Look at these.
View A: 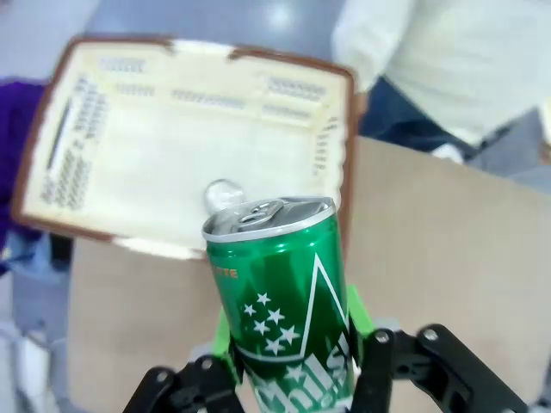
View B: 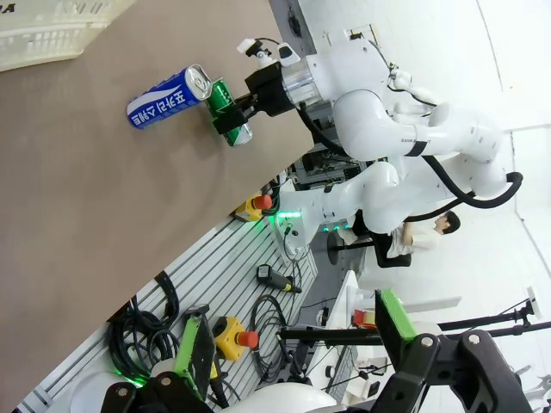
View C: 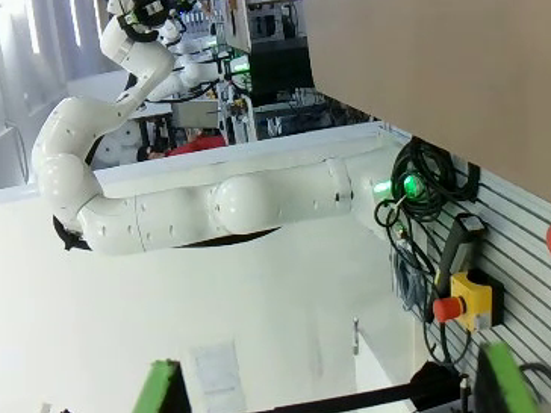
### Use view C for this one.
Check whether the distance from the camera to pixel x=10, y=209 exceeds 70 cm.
yes

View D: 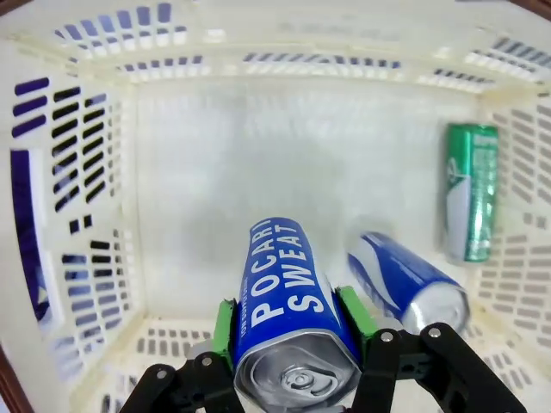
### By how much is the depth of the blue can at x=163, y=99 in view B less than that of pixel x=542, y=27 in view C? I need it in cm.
8.7 cm

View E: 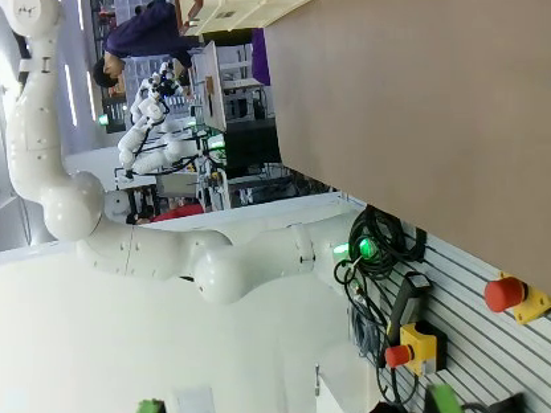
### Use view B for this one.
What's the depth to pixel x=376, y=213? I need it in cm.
~87.7 cm

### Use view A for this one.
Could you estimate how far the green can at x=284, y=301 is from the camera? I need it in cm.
~9.7 cm

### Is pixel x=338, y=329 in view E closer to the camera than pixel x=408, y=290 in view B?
yes

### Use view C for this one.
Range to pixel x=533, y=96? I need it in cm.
~50.0 cm

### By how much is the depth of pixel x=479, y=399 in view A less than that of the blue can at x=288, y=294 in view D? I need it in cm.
5.3 cm

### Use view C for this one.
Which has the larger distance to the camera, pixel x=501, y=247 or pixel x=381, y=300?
pixel x=381, y=300

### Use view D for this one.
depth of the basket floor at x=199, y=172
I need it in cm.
~27.7 cm

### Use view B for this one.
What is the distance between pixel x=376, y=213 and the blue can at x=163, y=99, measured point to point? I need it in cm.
~68.1 cm

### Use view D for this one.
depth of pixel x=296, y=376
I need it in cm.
~10.1 cm

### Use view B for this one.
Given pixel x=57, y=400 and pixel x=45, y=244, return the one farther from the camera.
pixel x=57, y=400

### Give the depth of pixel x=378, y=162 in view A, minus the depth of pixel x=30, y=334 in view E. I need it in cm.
-84.7 cm

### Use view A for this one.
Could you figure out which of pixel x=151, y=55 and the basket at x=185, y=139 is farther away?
the basket at x=185, y=139

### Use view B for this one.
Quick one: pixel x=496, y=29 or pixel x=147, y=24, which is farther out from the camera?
pixel x=496, y=29

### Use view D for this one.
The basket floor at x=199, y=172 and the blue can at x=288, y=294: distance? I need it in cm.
~19.2 cm

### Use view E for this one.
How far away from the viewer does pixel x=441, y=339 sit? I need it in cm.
~79.4 cm

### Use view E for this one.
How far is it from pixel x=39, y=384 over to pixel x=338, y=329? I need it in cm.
~102.8 cm

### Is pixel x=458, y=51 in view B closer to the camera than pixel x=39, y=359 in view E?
no

